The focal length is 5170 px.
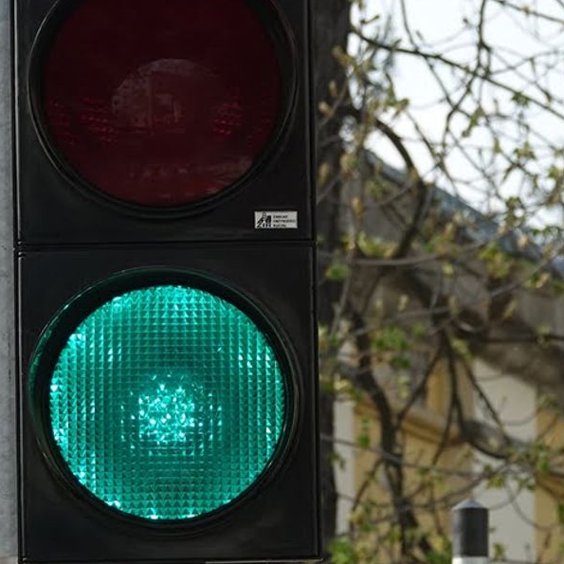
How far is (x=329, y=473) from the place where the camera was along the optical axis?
19478 millimetres

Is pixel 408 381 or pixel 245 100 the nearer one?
pixel 245 100

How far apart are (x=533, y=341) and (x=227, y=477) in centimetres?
1560

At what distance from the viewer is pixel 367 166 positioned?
66.3 ft

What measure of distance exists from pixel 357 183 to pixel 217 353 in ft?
48.8

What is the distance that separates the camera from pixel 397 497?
20618 mm

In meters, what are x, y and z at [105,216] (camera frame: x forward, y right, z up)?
(6.65, -0.23, 0.08)

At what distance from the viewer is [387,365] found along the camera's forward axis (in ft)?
73.4

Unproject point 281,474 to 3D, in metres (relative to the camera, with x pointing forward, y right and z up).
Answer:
(6.50, 0.00, -0.24)

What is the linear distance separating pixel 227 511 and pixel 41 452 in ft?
0.82

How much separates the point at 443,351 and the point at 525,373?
6.44 m

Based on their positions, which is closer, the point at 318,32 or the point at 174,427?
the point at 174,427

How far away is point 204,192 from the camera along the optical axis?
663 centimetres

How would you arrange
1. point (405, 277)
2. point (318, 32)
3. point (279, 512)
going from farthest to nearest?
1. point (405, 277)
2. point (318, 32)
3. point (279, 512)

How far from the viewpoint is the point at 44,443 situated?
653 cm

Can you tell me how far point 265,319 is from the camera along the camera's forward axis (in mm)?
6547

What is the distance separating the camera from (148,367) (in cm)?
655

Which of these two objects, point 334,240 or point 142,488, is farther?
point 334,240

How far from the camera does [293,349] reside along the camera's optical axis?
21.4ft

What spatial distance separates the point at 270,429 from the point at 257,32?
533mm

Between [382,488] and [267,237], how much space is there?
54.8 ft

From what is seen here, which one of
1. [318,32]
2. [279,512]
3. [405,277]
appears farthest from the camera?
[405,277]

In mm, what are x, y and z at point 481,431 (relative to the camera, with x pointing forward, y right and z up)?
(24356, 938, -706)
